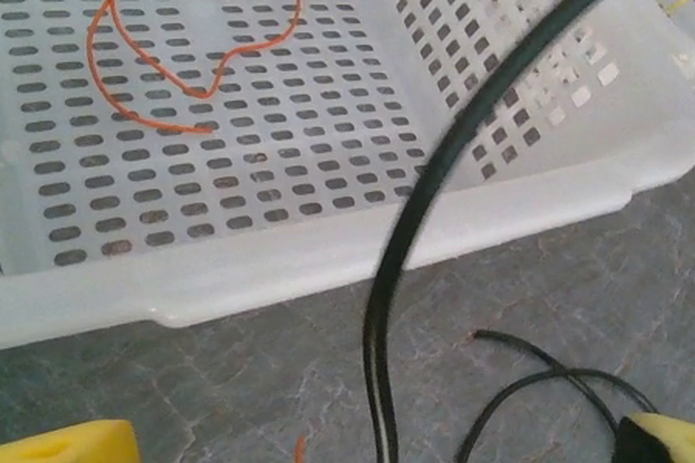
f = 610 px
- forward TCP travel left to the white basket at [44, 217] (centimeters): 12.6
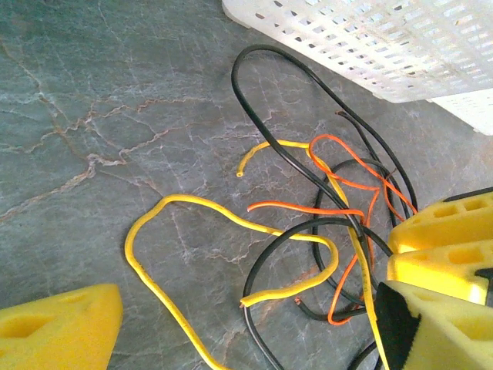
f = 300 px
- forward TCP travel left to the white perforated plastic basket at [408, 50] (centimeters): 12.9
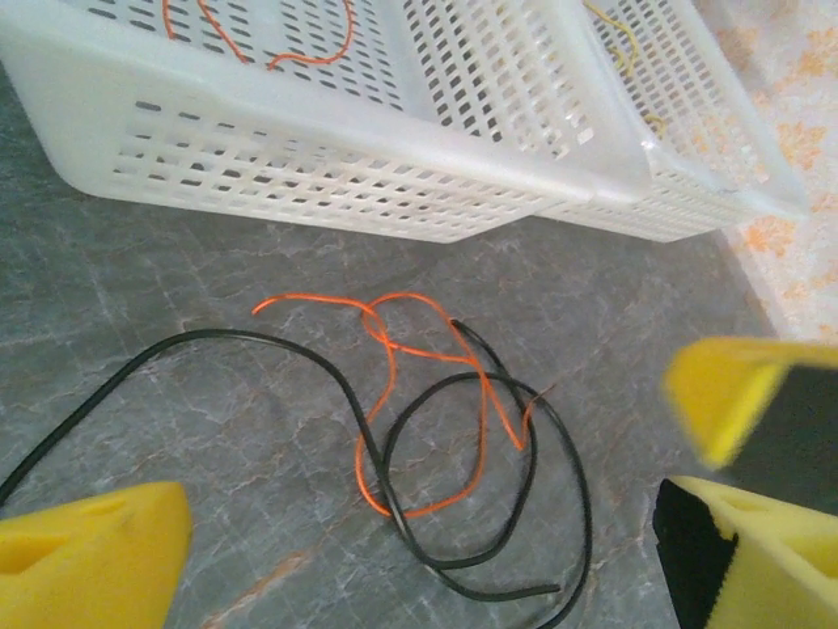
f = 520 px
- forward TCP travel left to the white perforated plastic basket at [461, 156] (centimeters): 9.1
